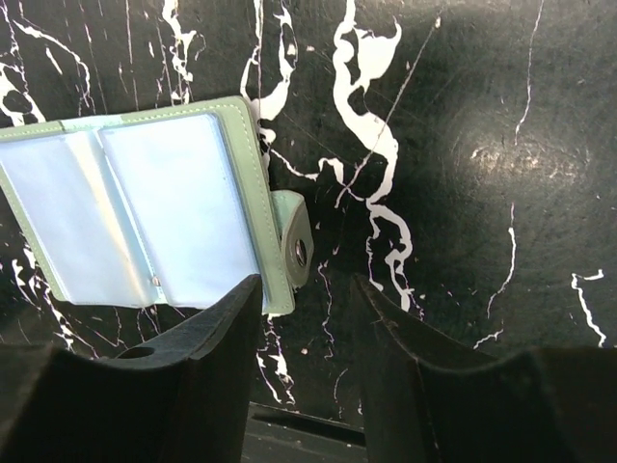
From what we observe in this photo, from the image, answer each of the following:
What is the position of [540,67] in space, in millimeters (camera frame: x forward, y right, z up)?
(120, 75, 54)

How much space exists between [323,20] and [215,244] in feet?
0.33

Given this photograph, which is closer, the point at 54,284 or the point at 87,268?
the point at 87,268

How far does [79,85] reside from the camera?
169 millimetres

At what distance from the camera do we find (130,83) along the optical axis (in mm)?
162

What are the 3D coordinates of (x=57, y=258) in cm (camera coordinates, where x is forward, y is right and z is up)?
(21.1, -14.2, -1.3)

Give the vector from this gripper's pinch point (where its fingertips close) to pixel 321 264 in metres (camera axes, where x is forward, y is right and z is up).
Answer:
(0.029, 0.007, 0.006)

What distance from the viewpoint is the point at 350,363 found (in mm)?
202

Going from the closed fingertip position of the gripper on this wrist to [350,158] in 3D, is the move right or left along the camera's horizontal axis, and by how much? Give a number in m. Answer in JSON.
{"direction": "right", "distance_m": 0.018}

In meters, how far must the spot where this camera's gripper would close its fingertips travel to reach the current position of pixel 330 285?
0.04

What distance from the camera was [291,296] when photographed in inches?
7.24

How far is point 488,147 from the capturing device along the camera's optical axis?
0.14 m

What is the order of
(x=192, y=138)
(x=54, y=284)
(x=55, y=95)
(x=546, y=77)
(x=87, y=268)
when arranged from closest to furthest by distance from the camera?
(x=546, y=77) → (x=192, y=138) → (x=55, y=95) → (x=87, y=268) → (x=54, y=284)

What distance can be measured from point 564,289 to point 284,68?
141 millimetres

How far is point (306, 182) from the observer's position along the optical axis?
161 millimetres

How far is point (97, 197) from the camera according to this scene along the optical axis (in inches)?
7.26

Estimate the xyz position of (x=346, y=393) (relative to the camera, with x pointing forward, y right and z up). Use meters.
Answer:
(0.213, 0.021, -0.089)

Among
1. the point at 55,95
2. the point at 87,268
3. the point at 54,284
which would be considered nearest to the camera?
the point at 55,95

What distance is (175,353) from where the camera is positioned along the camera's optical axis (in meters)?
0.07

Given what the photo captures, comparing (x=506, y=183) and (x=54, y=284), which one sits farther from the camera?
(x=54, y=284)

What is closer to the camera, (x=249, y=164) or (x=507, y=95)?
(x=507, y=95)

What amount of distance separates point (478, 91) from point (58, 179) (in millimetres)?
193

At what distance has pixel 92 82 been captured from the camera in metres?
0.17

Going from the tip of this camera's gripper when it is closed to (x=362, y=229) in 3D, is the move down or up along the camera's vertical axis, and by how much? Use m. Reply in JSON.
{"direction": "up", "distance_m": 0.022}

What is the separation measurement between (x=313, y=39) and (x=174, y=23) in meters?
0.06

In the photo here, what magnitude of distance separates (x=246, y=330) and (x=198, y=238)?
0.08m

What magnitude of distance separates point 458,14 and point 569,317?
0.13 meters
